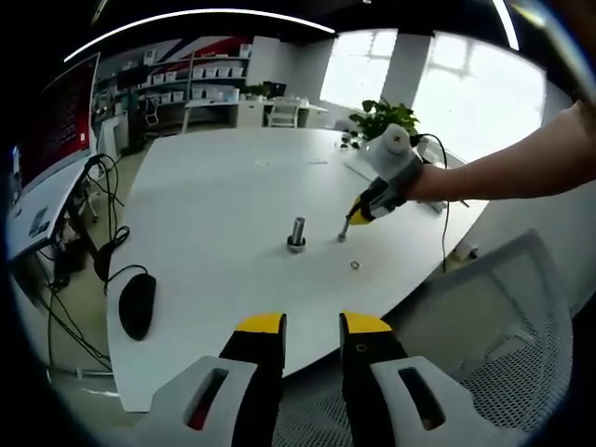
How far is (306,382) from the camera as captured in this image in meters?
0.203

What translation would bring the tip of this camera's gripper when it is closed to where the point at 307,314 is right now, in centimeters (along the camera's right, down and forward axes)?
(-0.1, 8.4, 15.9)

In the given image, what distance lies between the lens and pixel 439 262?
0.438 meters

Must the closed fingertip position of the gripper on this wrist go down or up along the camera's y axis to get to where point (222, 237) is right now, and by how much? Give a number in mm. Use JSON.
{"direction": "up", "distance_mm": 29}

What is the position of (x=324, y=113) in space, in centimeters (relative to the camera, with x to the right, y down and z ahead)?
(26.1, -206.7, 316.8)

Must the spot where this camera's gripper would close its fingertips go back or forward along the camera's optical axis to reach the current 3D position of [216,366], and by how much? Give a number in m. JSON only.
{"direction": "back", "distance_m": 0.070}

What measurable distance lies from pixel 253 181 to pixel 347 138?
62.3 centimetres

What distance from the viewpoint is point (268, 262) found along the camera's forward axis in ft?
1.141

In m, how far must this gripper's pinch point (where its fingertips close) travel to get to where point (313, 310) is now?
0.185

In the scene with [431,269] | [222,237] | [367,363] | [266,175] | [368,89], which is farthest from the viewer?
[368,89]

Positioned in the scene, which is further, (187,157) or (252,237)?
(187,157)

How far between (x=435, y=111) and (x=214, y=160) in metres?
2.961

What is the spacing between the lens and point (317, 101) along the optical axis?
4231mm

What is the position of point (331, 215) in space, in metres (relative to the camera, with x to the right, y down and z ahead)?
(0.055, -0.029, 0.497)

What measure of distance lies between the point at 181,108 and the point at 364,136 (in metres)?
5.408

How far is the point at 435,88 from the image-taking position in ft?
6.235

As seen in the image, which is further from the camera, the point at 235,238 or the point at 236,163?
the point at 236,163

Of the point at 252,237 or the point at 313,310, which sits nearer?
the point at 313,310

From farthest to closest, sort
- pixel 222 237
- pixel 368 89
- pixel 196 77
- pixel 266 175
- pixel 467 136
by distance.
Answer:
pixel 196 77
pixel 368 89
pixel 467 136
pixel 266 175
pixel 222 237

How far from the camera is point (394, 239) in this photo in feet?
1.545

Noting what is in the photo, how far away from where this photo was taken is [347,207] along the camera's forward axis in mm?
543

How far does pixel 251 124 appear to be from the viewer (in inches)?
109.95

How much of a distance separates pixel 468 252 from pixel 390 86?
9.211 feet

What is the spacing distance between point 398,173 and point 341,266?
0.664 ft

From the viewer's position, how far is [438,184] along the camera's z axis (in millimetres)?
242

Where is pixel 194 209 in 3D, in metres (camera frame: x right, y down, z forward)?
(-0.275, -0.040, 0.411)

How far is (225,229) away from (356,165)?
25.72 inches
